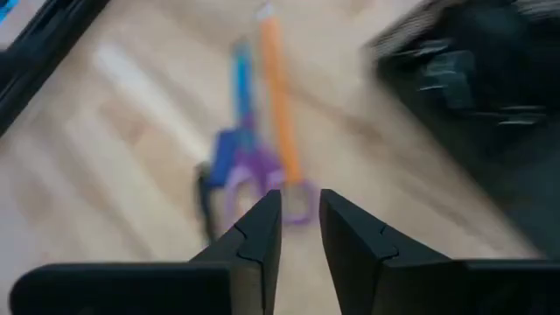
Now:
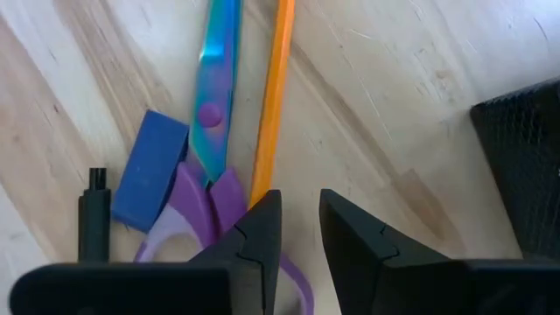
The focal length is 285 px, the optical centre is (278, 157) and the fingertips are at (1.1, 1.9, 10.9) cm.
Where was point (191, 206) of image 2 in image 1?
[245, 160]
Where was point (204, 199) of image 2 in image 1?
[251, 149]
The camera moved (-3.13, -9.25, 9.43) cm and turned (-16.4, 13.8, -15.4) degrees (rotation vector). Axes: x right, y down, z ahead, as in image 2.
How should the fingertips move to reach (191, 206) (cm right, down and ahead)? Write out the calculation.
Match in image 1: (245, 160)
Lens distortion: small
With the camera's turn undone = (245, 160) rotated by (16.4, -13.8, 15.4) degrees = (181, 55)
Parallax in y = 55 − 206 = -151 px
Pixels from centre = 55 − 157 = -102 px
Depth = (focal length × move down − pixels from centre × move ahead) / parallax = (285 × (-9.25) − (-102) × 9.43) / (-151) = (-2636.25 − (-961.86)) / (-151) = -1674.39 / (-151) = 11.1 cm
Right of the camera = (x − centre x) × depth / focal length = (191 − 278) × 11.1 / 285 = -3.4 cm
Down from the camera = (y − centre y) × depth / focal length = (206 − 157) × 11.1 / 285 = 1.9 cm
From the fingertips = (right, down, depth) − fingertips = (-3.4, 1.9, 11.1) − (1.1, 1.9, 10.9) = (-4.5, 0.0, 0.2) cm
Between the fingers? maybe
